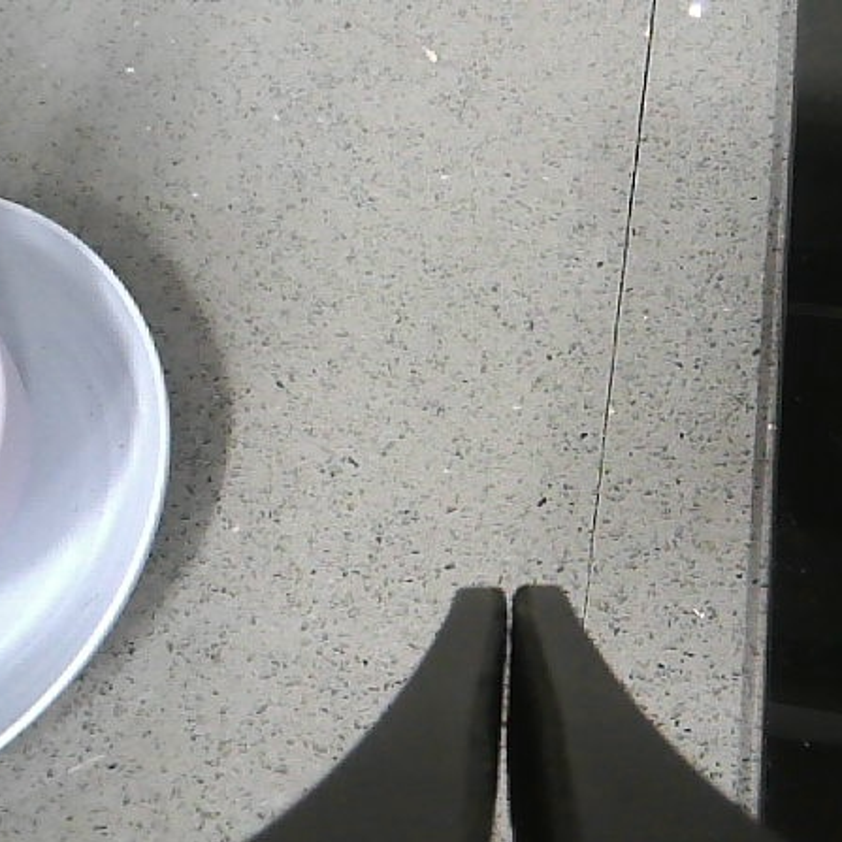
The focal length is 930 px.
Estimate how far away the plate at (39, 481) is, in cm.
32.4
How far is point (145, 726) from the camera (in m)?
0.304
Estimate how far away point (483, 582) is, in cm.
31.7
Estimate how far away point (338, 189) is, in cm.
37.7
